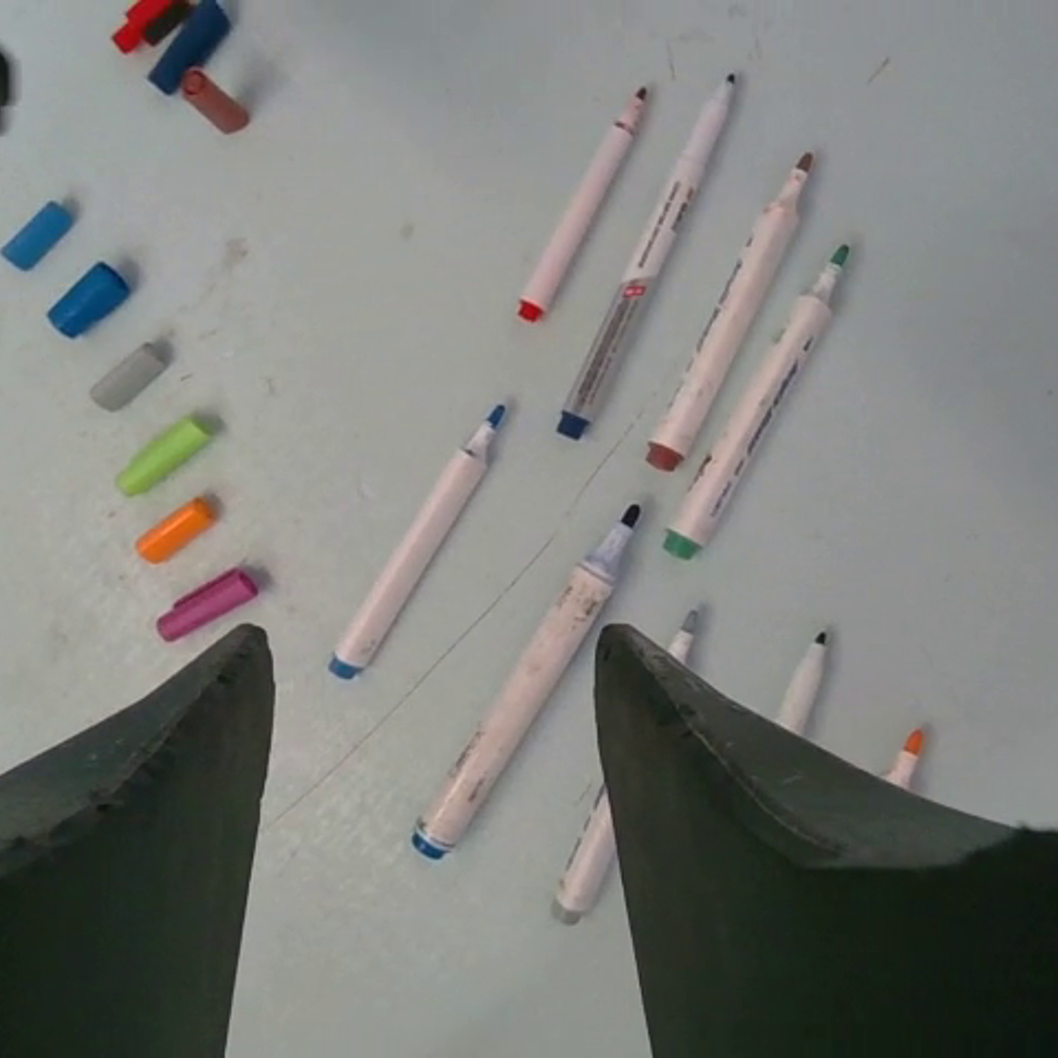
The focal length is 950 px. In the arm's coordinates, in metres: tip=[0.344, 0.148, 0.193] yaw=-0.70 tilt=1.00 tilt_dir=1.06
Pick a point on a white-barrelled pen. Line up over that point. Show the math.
White-barrelled pen: at (560, 633)
Going straight down, the gripper lands at: (593, 628)
Gap right in the picture ≈ -0.009 m
Gap up in the picture ≈ -0.001 m
Picture right, in the arm's axes = (cos(yaw), sin(yaw)) = (cos(-0.70), sin(-0.70)) = (0.765, -0.644)
Picture up, in the arm's axes = (-sin(yaw), cos(yaw)) = (0.644, 0.765)
Move = gap right × picture right + gap up × picture up = -0.009 × (0.765, -0.644) + (-0.001) × (0.644, 0.765) = (-0.008, 0.005) m
New position = tip + move = (0.344, 0.148) + (-0.008, 0.005) = (0.336, 0.153) m
Length of the move = √((-0.008)² + 0.005²) = 0.009 m
Lined up before moving (within 0.02 m)? 0.009 < 0.02, so yes
